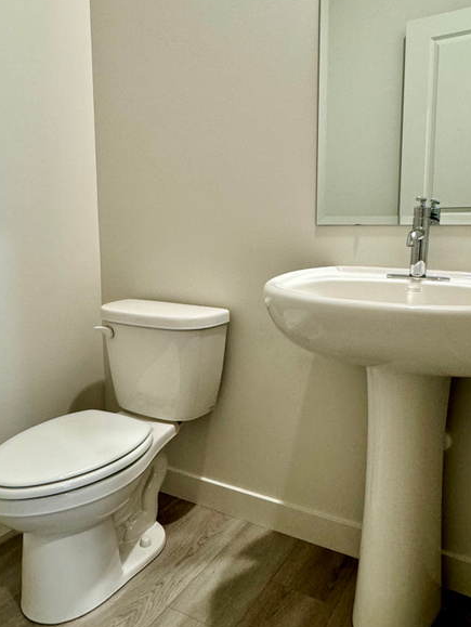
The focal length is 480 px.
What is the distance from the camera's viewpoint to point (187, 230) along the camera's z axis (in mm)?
1522

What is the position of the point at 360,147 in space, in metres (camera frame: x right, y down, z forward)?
(0.33, -0.44, 1.24)

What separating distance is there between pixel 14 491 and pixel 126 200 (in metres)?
0.99

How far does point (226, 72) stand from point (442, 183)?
696mm

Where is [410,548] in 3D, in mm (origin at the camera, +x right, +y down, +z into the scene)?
(382, 510, 1073)

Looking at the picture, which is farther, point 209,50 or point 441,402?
point 209,50

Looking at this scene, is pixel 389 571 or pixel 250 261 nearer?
pixel 389 571

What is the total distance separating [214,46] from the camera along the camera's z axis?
1375 mm

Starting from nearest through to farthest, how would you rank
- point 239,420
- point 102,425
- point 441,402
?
point 441,402
point 102,425
point 239,420

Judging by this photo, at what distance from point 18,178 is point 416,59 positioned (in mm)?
1164

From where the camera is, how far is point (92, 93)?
164 cm

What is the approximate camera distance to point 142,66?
1520 mm

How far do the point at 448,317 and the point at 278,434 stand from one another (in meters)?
0.85

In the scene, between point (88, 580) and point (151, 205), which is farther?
point (151, 205)

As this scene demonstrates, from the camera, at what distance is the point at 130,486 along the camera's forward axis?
1.19m

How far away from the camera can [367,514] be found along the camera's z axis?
43.8 inches

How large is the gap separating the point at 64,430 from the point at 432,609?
39.1 inches

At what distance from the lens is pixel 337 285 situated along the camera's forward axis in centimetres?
115

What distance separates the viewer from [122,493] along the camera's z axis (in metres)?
1.16

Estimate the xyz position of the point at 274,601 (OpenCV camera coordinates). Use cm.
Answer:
(10, 73, 125)

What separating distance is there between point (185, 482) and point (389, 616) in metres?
0.78

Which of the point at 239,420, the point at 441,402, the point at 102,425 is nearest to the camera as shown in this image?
the point at 441,402

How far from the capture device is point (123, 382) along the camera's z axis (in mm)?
1479
